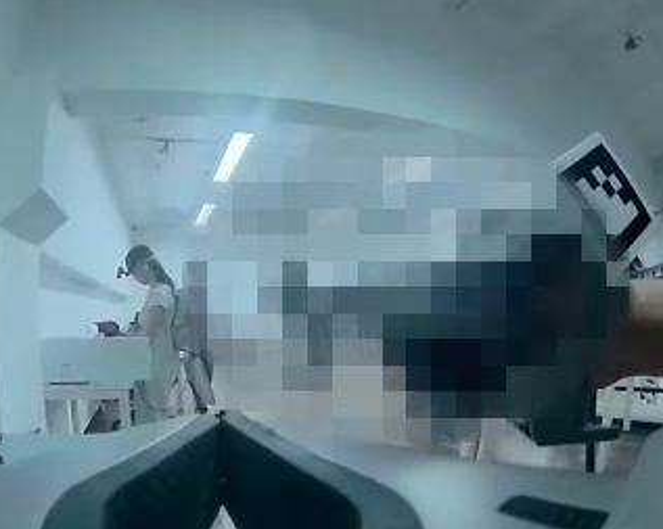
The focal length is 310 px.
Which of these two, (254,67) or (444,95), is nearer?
(254,67)

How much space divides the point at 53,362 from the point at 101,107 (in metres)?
1.393

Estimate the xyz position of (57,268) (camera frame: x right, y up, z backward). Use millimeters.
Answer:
(-1764, -34, -1555)

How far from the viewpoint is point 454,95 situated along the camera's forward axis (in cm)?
219.4

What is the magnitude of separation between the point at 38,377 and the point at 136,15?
1879 mm

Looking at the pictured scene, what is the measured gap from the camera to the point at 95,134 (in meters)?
2.454

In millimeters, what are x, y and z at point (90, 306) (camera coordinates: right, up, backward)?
(-2520, -479, -2706)

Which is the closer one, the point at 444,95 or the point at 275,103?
the point at 275,103

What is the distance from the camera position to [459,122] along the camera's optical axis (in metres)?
2.159

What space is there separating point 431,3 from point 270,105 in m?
1.977

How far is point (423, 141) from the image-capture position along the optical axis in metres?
2.230

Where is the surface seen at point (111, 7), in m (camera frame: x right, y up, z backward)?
(-1.001, 1.366, -1.078)

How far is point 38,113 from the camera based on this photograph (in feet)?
2.586

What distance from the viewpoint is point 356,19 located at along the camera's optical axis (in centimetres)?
185.2

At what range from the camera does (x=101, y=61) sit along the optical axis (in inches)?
40.84

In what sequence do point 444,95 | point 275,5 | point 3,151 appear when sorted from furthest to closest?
point 444,95 → point 275,5 → point 3,151

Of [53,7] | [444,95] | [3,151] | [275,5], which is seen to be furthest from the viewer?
[444,95]

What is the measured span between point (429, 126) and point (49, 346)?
2.633 metres

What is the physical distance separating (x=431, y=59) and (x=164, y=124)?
101.47 inches

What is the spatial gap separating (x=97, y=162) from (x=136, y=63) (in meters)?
2.122

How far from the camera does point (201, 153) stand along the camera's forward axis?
359.8 cm

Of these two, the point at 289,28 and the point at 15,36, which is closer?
the point at 15,36

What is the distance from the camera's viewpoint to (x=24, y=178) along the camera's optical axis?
74.6 cm
